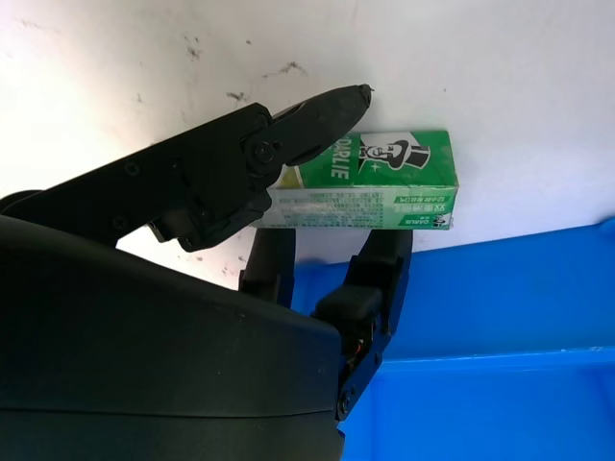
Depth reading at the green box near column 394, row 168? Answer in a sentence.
The green box near column 394, row 168 lies at roughly 5 inches from the camera.
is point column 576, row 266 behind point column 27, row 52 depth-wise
Yes
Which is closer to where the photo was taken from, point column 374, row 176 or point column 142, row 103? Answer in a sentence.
Comparing point column 374, row 176 and point column 142, row 103, the smaller distance from the camera belongs to point column 374, row 176.
